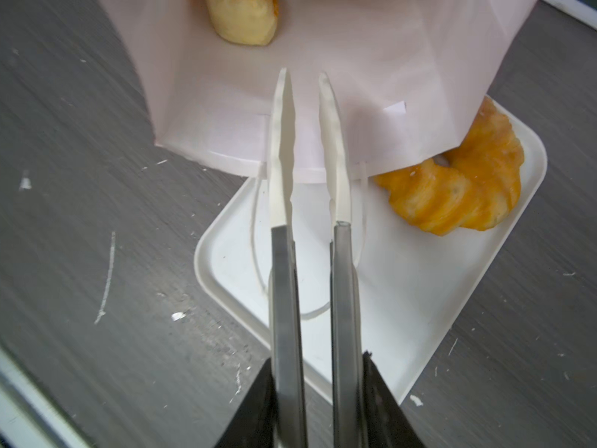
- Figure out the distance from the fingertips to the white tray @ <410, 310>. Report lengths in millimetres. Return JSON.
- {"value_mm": 167}
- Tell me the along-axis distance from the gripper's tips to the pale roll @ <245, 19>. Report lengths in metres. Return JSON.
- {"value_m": 0.169}
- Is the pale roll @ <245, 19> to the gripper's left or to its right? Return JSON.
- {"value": "left"}
